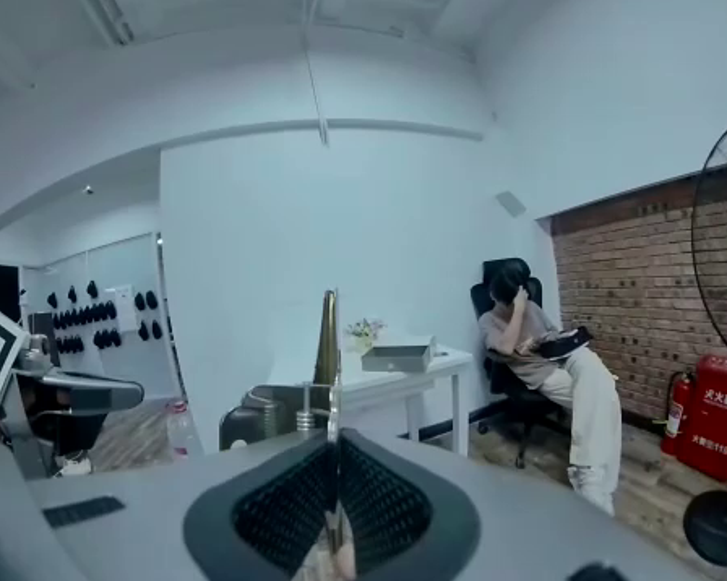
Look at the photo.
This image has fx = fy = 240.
Question: Please tell me the depth of the container at (400, 359) as seen from the camera. [m]
Answer: 0.85 meters

Question: How far does the camera sit from the spot at pixel (445, 406)? [m]
Answer: 1.59 meters

Question: Work out how far the spot at pixel (508, 328) is from the camera's viewpoint. [m]
Answer: 1.23 meters

Question: Distance of the spot at pixel (129, 297) from the lens? [m]
Answer: 2.58 meters

Question: How far off is the spot at pixel (249, 244) from whoever took this picture? [m]
Answer: 1.30 meters

